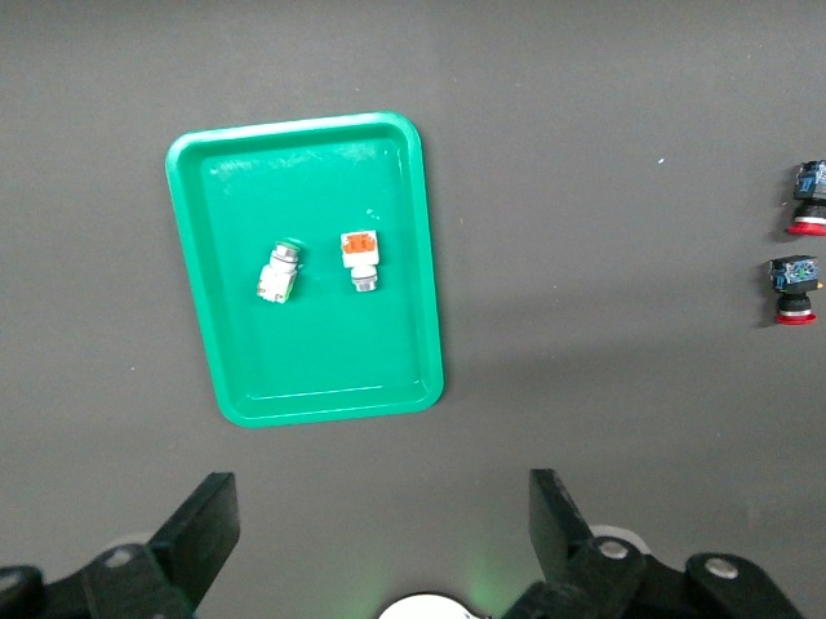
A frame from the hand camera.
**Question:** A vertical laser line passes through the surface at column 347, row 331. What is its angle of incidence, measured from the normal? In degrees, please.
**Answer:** 1

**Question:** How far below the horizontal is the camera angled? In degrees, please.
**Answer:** 75

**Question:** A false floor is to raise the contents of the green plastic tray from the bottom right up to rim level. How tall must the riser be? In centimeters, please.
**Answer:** 2.9

